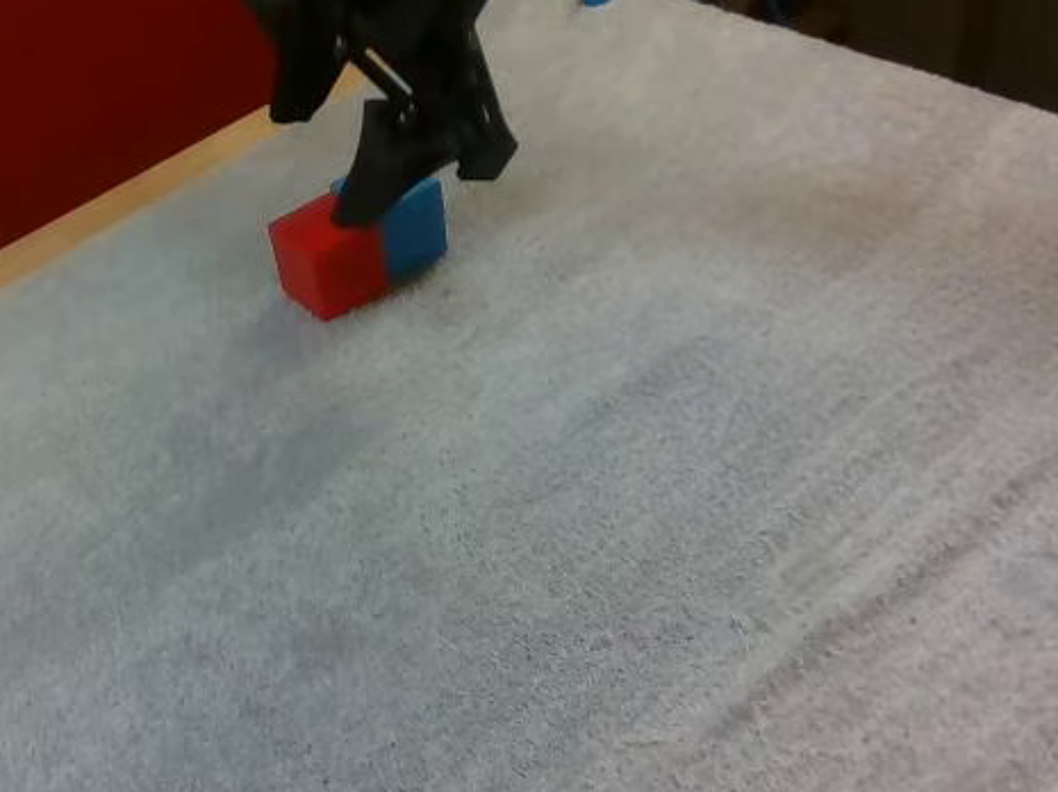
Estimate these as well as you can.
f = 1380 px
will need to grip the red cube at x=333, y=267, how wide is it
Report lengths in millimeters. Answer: 52 millimeters
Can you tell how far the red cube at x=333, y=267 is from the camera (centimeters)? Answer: 65.3 centimeters
